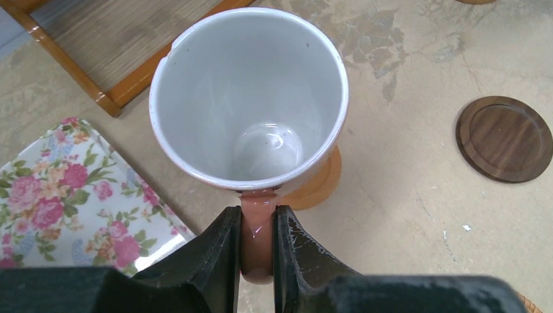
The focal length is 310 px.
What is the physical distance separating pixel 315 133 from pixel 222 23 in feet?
0.22

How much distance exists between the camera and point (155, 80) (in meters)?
0.13

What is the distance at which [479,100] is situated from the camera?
1.024 feet

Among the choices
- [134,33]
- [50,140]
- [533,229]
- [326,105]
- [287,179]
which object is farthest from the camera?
[134,33]

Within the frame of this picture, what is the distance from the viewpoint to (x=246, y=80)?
16.6 cm

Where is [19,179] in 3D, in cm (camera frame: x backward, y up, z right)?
(-29.8, -2.2, -24.8)

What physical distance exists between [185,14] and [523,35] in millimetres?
379

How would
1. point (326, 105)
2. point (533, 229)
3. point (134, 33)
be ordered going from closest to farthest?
point (326, 105)
point (533, 229)
point (134, 33)

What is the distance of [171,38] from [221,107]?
0.738 feet

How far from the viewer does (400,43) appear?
34.3 centimetres

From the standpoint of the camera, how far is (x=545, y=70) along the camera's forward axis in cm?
32.9

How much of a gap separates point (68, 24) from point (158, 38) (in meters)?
0.11

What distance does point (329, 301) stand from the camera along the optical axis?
0.03 meters

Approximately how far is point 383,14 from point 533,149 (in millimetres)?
207

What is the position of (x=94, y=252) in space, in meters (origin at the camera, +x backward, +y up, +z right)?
(-0.275, -0.086, -0.162)

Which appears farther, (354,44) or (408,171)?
(354,44)

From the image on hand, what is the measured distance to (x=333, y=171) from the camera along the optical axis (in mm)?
292

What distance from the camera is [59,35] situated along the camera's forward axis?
34.7cm

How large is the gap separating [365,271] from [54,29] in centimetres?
41.6

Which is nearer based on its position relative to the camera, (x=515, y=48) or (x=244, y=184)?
(x=244, y=184)

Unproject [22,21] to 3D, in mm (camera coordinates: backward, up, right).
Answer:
(-284, 124, -233)

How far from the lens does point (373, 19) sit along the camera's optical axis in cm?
35.3

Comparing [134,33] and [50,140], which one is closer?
[50,140]
